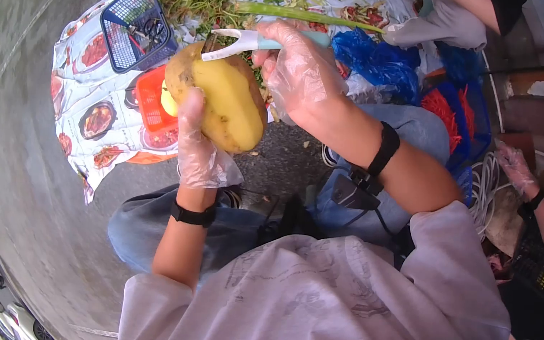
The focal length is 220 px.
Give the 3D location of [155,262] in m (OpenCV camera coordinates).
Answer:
(-0.191, 0.159, 0.312)

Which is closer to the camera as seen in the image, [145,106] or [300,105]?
[300,105]

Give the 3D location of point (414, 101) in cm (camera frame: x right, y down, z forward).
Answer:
(51.2, -23.5, 64.4)

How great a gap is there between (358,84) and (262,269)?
2.234 ft

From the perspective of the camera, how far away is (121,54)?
591 millimetres

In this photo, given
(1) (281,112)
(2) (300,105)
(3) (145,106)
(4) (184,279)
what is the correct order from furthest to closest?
(3) (145,106), (4) (184,279), (1) (281,112), (2) (300,105)

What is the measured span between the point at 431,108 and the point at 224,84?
84.0 cm

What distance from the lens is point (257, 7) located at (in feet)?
2.044

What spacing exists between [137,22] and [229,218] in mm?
857

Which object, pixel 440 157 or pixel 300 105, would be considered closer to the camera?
pixel 300 105

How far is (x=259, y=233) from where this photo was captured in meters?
0.458

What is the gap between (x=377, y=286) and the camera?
0.211m

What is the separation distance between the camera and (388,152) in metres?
0.221

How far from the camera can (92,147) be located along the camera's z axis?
73.4 centimetres

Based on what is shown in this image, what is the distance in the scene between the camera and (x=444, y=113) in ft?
2.195

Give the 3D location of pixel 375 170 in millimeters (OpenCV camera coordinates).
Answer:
(115, 1, 229)

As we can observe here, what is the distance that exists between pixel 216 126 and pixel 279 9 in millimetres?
657

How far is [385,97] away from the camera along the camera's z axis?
2.432ft

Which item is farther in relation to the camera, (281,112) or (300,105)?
(281,112)

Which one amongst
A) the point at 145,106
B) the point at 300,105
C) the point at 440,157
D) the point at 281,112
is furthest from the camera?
the point at 145,106

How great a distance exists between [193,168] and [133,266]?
257 millimetres

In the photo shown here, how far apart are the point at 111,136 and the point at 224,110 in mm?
789

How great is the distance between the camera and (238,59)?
0.753 ft
